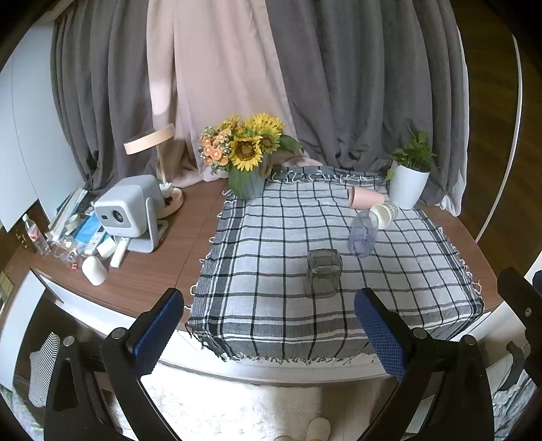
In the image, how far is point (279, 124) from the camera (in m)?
0.58

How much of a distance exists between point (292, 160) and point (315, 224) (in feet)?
1.09

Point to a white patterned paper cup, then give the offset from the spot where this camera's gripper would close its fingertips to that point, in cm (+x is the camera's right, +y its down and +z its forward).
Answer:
[384, 213], offset (31.8, -8.0, 37.7)

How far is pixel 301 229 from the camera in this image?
0.56 m

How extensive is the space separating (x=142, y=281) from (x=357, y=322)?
0.50 m

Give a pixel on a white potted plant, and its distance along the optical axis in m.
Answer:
(408, 181), 0.544 m

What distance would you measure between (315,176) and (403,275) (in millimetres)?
481

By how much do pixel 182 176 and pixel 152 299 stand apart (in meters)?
0.57

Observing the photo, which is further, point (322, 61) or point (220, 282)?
point (322, 61)

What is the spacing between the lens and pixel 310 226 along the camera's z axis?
0.56 m

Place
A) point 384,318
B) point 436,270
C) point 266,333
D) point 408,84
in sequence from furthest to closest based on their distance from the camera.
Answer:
point 408,84
point 436,270
point 266,333
point 384,318

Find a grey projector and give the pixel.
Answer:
(127, 207)

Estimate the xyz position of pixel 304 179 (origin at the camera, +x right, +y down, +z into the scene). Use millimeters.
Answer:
(132, -189, 759)

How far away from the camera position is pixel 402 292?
0.38m

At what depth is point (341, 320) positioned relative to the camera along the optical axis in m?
0.35

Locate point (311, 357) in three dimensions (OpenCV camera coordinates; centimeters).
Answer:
(9.8, 29.4, 40.7)

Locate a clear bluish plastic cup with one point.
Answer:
(363,236)

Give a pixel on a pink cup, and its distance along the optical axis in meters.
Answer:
(364, 197), 0.574 meters

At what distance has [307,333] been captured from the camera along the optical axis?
337 mm

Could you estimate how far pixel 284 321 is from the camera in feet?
1.18

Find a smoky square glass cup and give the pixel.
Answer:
[324,273]

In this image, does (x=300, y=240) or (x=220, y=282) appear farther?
(x=300, y=240)

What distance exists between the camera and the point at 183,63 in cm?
48.4
